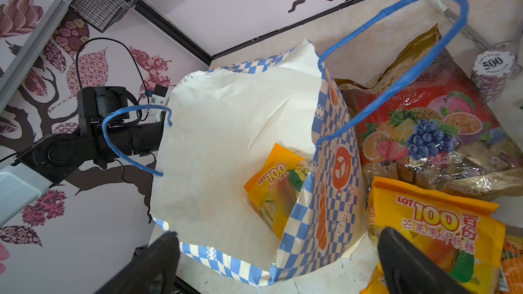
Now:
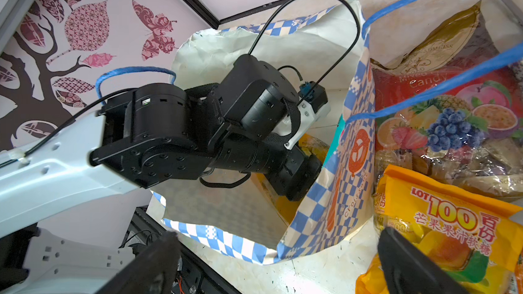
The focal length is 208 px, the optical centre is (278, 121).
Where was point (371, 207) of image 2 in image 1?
[365, 220]
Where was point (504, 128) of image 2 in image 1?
[472, 132]
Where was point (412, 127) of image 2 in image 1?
[393, 139]
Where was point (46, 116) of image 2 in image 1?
hidden
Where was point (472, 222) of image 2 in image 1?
[454, 223]
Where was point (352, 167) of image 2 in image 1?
[336, 183]
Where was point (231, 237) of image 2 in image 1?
[229, 259]
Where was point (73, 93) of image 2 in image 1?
hidden
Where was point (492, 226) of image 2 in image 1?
[473, 224]
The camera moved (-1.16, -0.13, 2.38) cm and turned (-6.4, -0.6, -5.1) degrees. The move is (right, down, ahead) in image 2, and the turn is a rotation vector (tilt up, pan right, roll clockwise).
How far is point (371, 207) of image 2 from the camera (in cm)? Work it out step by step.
Match in image 1: (365, 220)
Lens distortion: small, but non-square pixels can throw off triangulation
Depth by eye ≈ 30.7 cm
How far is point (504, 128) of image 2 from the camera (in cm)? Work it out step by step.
Match in image 1: (472, 132)
Lens distortion: small
Without the rotation = (472, 132) rotated by (6.4, 0.6, 5.1) degrees = (475, 126)
Parallax in x = 475 - 504 = -29 px
Pixels from centre = 475 - 278 = 197 px
Depth = (focal length × move right - pixels from centre × move ahead) / parallax = (208 × (-1.16) - 197 × 2.38) / (-29) = (-241.28 - 468.86) / (-29) = -710.14 / (-29) = 24.5 cm
